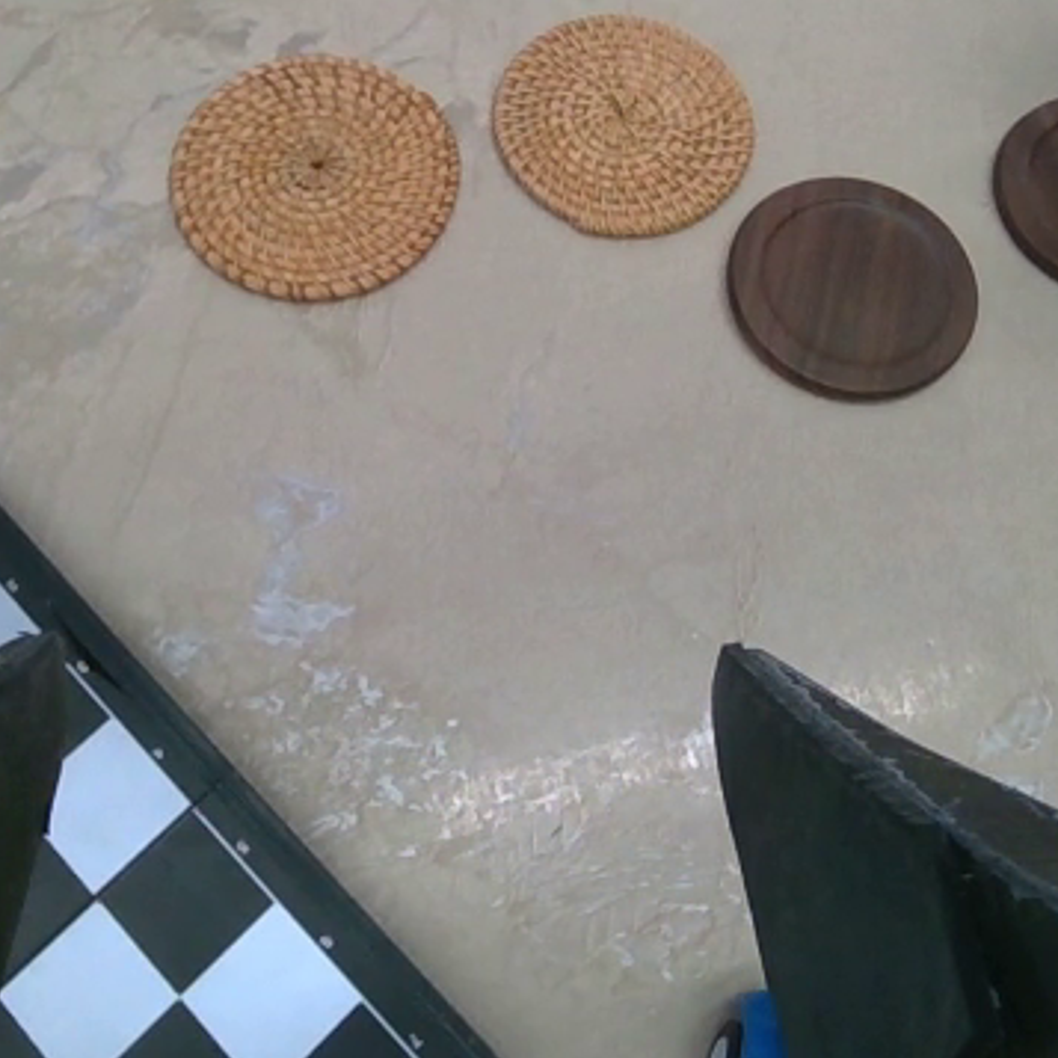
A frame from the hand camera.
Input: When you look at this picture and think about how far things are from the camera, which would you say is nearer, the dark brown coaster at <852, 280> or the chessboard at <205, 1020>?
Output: The chessboard.
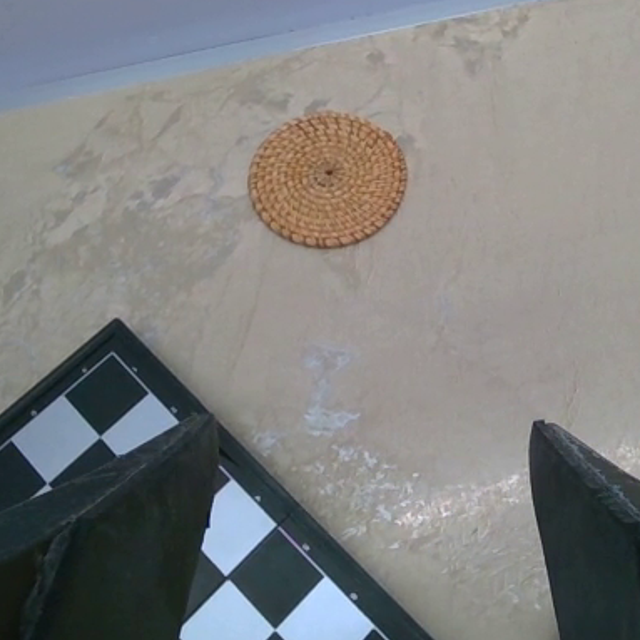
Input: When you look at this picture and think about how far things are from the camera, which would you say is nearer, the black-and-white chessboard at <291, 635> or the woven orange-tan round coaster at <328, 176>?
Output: The black-and-white chessboard.
